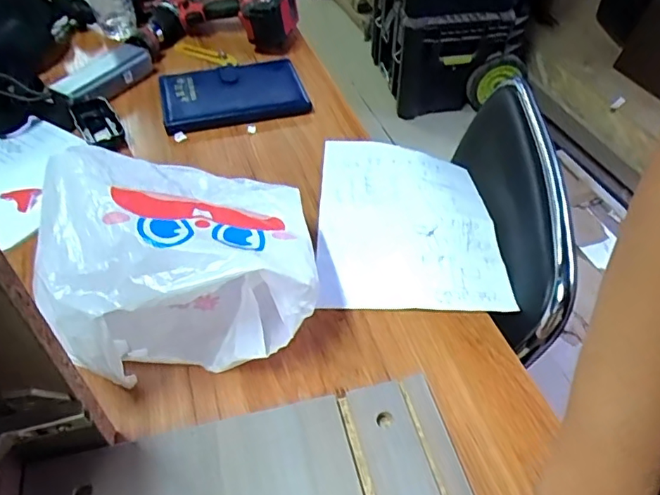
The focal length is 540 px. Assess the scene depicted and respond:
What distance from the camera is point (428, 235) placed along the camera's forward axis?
62.3 cm

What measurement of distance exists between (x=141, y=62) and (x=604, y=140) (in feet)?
4.956

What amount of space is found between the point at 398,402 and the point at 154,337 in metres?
0.240

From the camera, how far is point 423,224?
63.4 centimetres

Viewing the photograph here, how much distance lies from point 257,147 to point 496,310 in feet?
1.309

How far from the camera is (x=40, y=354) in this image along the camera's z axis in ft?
1.146

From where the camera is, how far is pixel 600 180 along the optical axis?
1.729m

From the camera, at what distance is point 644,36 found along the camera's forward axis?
187.1cm

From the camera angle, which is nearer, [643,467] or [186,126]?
[643,467]

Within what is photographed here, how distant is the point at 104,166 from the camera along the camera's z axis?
48.3 centimetres

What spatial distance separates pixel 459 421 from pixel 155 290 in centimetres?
27.6

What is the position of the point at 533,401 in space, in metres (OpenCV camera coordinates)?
(0.181, 0.137, 0.482)

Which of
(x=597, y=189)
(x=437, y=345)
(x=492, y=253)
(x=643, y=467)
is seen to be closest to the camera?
(x=643, y=467)

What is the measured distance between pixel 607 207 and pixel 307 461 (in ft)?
5.041

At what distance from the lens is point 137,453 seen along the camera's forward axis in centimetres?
43.4

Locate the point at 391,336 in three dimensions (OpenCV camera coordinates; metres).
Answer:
(0.061, 0.088, 0.532)

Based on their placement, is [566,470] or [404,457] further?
[404,457]

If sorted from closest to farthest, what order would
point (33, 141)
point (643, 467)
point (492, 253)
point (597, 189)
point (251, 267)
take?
point (643, 467) → point (251, 267) → point (492, 253) → point (33, 141) → point (597, 189)

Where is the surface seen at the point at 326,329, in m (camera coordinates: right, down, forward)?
(-0.004, 0.081, 0.533)

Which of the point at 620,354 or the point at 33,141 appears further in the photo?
the point at 33,141

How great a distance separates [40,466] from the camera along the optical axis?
42.7 centimetres

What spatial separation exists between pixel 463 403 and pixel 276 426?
0.166 metres

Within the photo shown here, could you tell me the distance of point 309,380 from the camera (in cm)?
49.9
